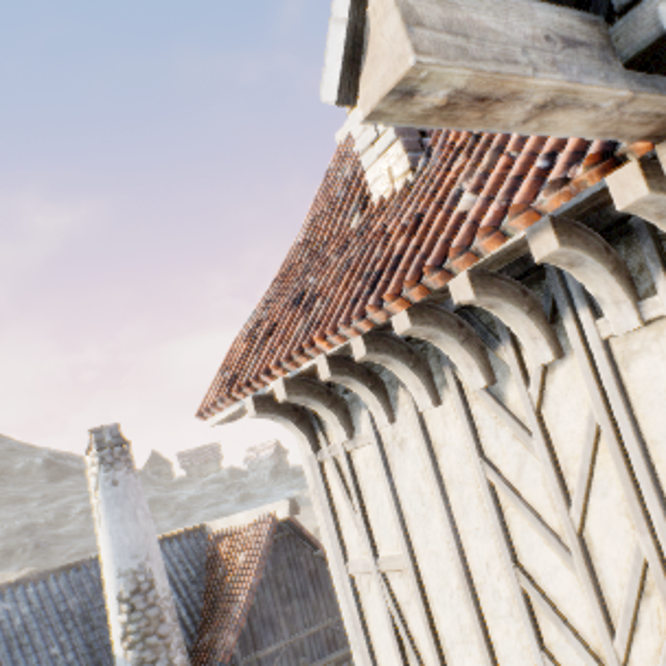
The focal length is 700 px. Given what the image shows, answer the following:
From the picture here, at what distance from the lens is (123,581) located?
11.4m

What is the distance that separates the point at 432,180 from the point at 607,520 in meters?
2.43

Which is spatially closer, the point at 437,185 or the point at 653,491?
the point at 653,491

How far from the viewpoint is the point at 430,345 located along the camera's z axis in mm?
4335

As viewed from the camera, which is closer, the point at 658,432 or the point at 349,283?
the point at 658,432

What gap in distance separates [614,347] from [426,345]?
4.50 feet

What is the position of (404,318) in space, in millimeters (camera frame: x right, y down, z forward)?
(397, -77, 3758)

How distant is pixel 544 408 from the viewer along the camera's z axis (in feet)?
11.9

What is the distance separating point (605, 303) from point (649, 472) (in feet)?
2.60

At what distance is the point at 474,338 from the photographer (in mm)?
3909

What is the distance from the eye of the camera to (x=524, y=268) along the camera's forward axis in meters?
3.55

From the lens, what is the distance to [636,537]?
3.20m

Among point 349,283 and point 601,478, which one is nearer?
point 601,478

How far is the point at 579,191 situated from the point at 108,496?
1061cm

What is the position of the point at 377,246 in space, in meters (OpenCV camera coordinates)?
(0.31, -0.56, 4.54)

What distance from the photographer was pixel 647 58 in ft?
6.24

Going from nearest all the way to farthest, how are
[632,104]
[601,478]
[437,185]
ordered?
[632,104]
[601,478]
[437,185]

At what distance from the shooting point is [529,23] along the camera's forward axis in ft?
5.80

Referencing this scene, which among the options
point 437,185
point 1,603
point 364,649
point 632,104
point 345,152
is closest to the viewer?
point 632,104

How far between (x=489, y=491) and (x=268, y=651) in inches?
390

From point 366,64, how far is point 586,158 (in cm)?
126

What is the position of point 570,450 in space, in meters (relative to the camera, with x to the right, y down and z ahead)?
(1.22, 0.60, 3.51)

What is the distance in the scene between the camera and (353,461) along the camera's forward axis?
524cm
